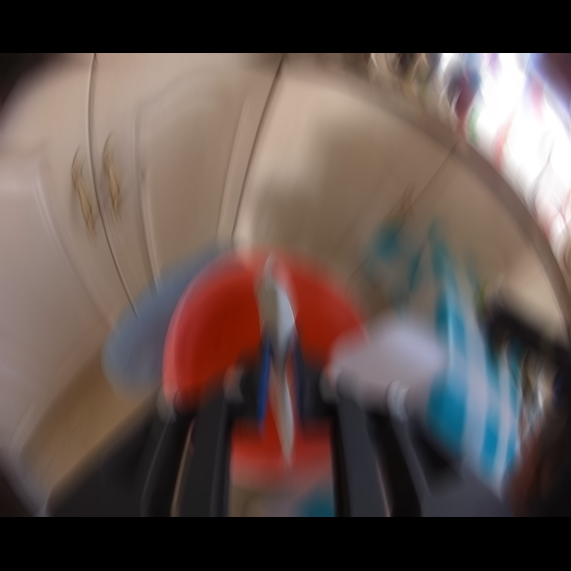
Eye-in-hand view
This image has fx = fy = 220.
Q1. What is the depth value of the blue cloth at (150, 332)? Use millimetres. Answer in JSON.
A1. {"estimate_mm": 201}

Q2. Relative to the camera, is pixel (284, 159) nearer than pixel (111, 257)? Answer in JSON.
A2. {"estimate": false}

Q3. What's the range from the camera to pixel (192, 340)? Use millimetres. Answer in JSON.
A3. {"estimate_mm": 198}

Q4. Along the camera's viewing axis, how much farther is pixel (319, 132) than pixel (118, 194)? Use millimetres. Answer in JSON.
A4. {"estimate_mm": 141}

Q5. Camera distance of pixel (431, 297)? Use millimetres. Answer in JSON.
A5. {"estimate_mm": 227}

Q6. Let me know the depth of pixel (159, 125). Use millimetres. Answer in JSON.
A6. {"estimate_mm": 236}

